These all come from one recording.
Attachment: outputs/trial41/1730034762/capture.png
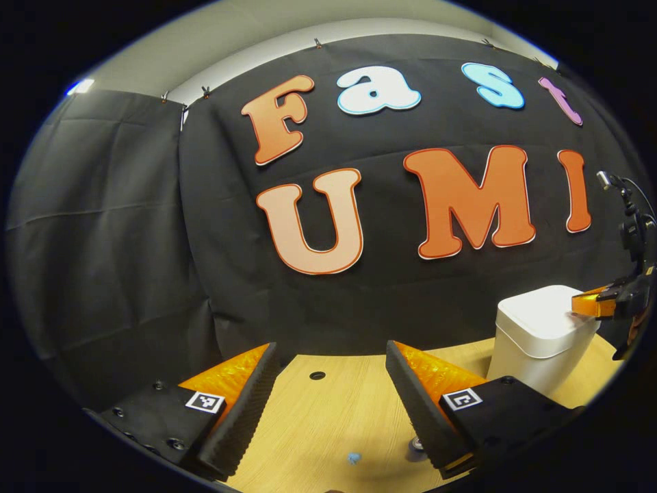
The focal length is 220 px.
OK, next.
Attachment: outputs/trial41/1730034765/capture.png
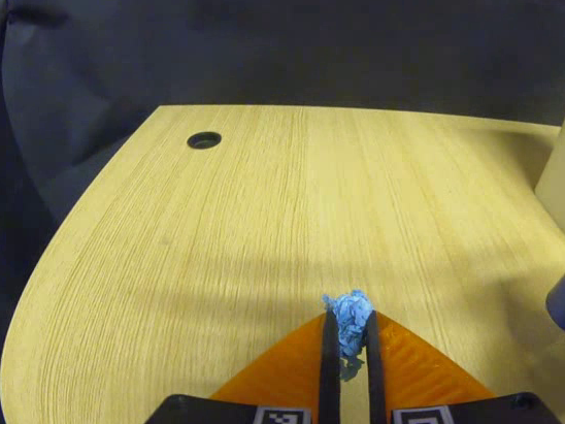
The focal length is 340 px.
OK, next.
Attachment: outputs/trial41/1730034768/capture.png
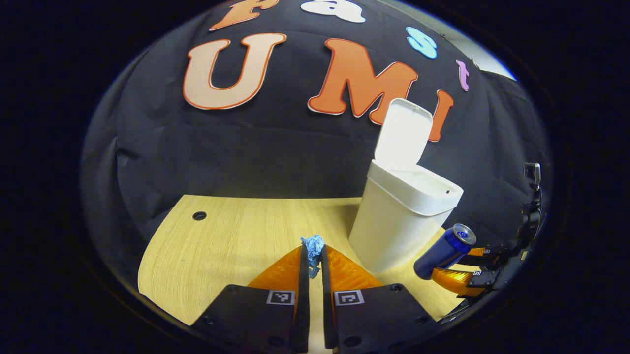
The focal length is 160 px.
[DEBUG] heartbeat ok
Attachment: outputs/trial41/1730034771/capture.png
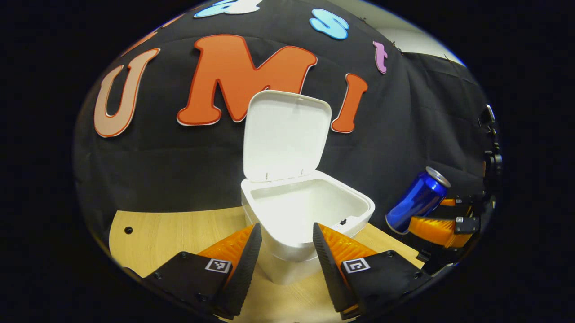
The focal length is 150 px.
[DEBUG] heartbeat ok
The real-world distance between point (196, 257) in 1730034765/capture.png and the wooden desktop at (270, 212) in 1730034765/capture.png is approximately 10.9 centimetres.
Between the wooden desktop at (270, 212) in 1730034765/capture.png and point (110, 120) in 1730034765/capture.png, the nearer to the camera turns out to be the wooden desktop at (270, 212) in 1730034765/capture.png.
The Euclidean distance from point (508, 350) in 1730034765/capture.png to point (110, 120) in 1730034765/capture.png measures 67.8 centimetres.
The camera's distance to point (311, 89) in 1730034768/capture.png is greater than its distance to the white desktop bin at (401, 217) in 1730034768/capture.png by 11.4 centimetres.
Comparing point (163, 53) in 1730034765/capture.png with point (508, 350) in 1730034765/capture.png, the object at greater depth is point (163, 53) in 1730034765/capture.png.
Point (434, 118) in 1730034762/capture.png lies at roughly 44.3 centimetres from the camera.
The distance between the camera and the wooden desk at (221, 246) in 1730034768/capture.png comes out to 36.5 centimetres.
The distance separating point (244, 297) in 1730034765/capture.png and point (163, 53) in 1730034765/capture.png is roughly 45.9 centimetres.
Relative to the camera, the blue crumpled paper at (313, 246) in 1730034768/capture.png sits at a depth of 13.7 centimetres.
